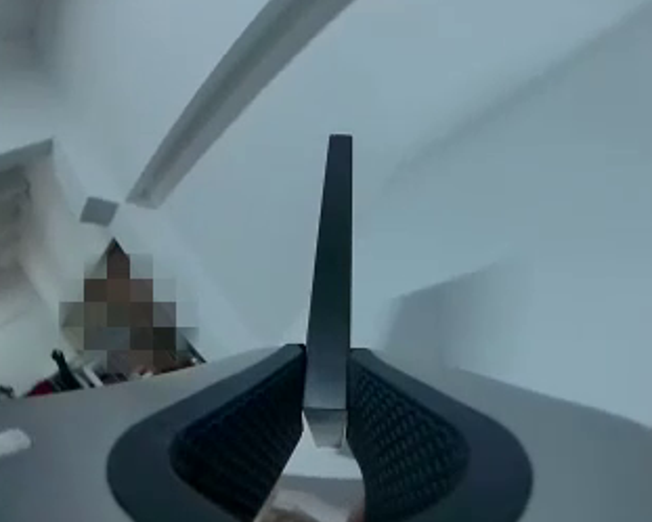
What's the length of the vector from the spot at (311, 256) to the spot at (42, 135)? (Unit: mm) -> Around 1840 millimetres
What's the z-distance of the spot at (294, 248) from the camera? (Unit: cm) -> Around 151.2 centimetres
